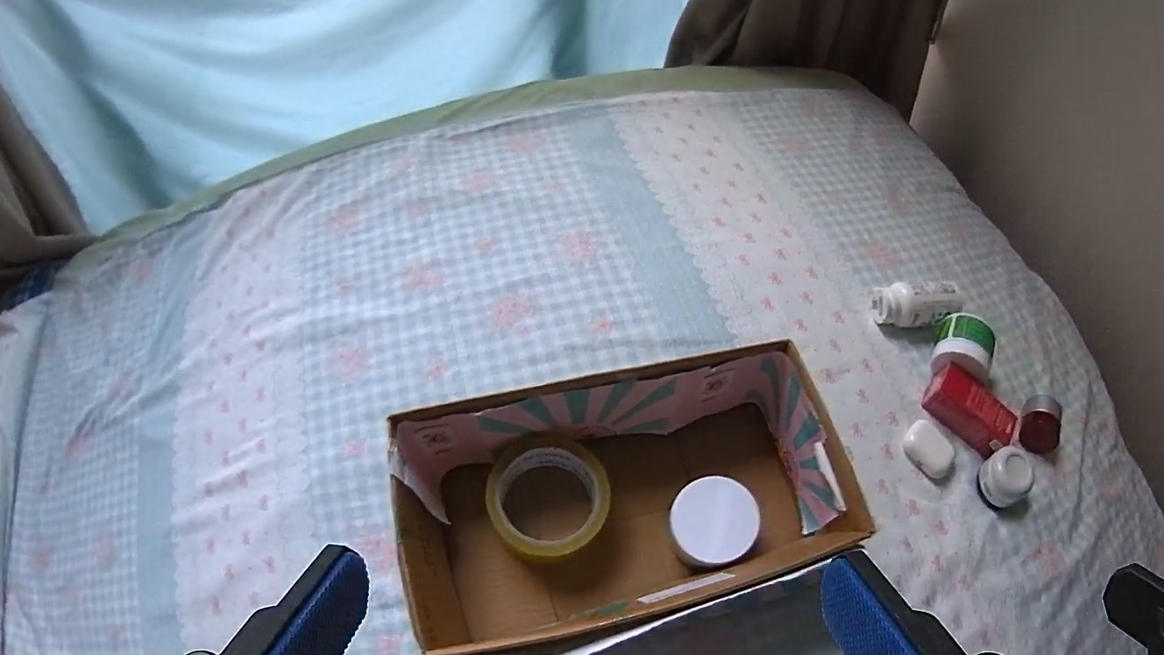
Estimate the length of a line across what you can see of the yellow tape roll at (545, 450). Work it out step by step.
True size ≈ 9.6 cm
Opposite edges: (503, 453), (590, 540)
Size in the image = √((590 − 503)² + (540 − 453)²) = 123 px
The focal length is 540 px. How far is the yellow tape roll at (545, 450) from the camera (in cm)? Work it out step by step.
Depth = focal length × true size ÷ size in the image = 540 × 9.6 ÷ 123 = 42.1 cm
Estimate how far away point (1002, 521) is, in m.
0.420
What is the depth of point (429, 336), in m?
0.514
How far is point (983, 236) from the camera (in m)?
0.606
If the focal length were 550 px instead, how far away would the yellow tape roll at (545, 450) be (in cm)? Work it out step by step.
Depth = focal length × true size ÷ size in the image = 550 × 9.6 ÷ 123 = 42.9 cm
